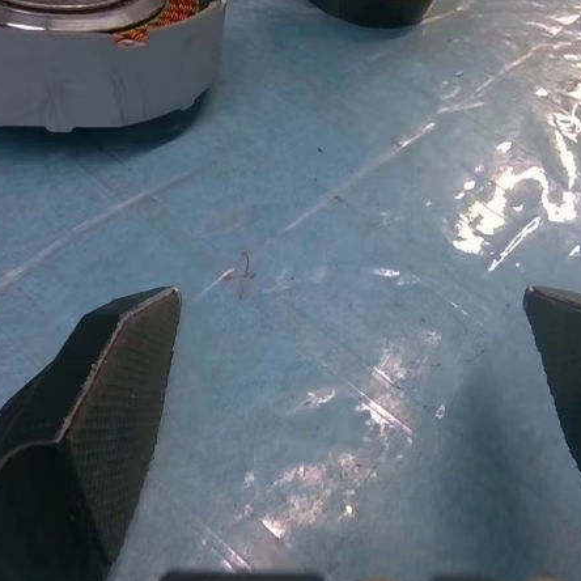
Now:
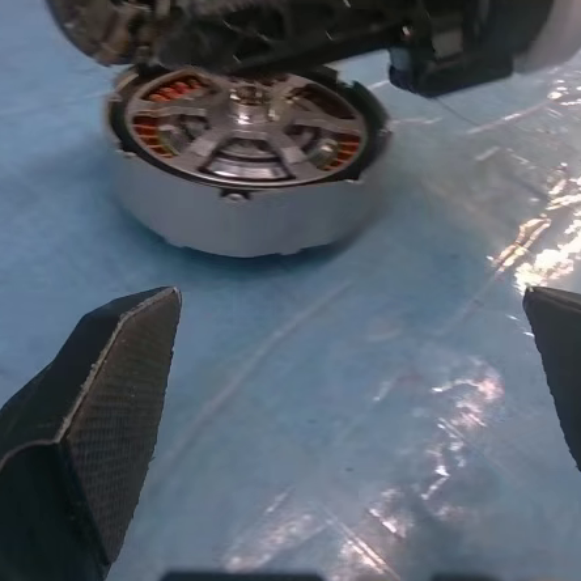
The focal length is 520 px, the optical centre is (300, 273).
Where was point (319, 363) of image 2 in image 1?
[129, 257]
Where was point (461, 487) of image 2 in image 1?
[283, 398]
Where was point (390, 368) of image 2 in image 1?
[218, 265]
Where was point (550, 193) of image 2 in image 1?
[441, 97]
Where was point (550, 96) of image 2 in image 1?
[457, 6]
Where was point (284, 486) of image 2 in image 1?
hidden
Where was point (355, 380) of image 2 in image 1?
[170, 277]
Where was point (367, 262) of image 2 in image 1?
[212, 152]
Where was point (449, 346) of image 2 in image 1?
[296, 244]
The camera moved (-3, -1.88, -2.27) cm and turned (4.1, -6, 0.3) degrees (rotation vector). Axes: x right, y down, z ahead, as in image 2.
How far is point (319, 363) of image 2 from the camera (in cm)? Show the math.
Same point in image 1: (129, 257)
Lens distortion: small
Corrected for the turn = (129, 257) rotated by (-4.1, 6, -0.3) degrees = (188, 295)
Shift in x = 188 - 319 = -131 px
Pixels from centre = 188 - 300 = -112 px
Depth = (focal length * move right - pixels from centre * move ahead) / shift = (520 * (-3) - (-112) * (-2.27)) / (-131) = (-1560 - 254.24) / (-131) = -1814.24 / (-131) = 13.8 cm
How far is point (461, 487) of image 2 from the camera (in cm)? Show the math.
Same point in image 1: (283, 398)
Lens distortion: small
Corrected for the turn = (283, 398) rotated by (-4.1, 6, -0.3) degrees = (339, 438)
Shift in x = 339 - 461 = -122 px
Pixels from centre = 339 - 300 = 39 px
Depth = (focal length * move right - pixels from centre * move ahead) / shift = (520 * (-3) - 39 * (-2.27)) / (-122) = (-1560 - (-88.53)) / (-122) = -1471.47 / (-122) = 12.1 cm
